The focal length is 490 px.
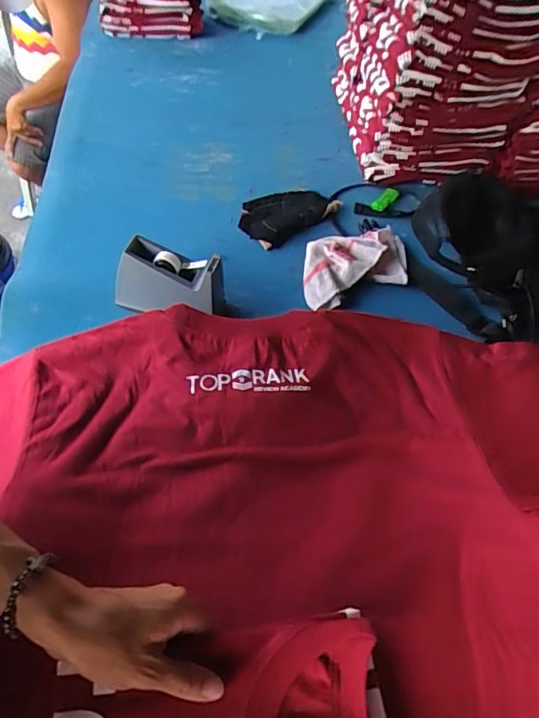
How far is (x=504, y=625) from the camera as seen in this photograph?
16.09 inches

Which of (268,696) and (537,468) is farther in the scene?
(537,468)

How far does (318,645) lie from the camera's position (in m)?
0.365

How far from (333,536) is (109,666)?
8.57 inches

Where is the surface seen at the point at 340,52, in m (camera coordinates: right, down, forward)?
(0.150, -0.649, 1.034)

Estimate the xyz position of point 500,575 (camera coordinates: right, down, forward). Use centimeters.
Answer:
(20.1, 18.9, 42.7)

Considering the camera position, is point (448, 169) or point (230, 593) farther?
point (448, 169)

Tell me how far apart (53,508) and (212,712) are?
0.692 feet

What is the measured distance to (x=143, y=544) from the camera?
1.415ft

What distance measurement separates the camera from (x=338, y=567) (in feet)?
1.434

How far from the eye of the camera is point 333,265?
0.703m

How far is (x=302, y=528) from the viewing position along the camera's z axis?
45.7 centimetres

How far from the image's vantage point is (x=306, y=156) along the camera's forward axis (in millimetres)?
945

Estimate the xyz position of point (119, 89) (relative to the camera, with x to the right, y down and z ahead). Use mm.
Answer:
(-341, -613, 1110)

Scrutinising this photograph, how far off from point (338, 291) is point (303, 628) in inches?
17.28

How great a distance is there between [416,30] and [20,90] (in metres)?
1.495

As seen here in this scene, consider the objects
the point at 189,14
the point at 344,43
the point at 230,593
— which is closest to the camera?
the point at 230,593

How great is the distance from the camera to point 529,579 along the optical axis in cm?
42.2

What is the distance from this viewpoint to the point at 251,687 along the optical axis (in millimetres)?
350

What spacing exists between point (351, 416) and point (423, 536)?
0.443ft

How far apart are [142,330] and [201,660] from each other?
0.325m

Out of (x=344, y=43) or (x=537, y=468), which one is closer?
(x=537, y=468)

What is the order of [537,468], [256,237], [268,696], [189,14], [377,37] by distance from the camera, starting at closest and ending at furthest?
1. [268,696]
2. [537,468]
3. [256,237]
4. [377,37]
5. [189,14]
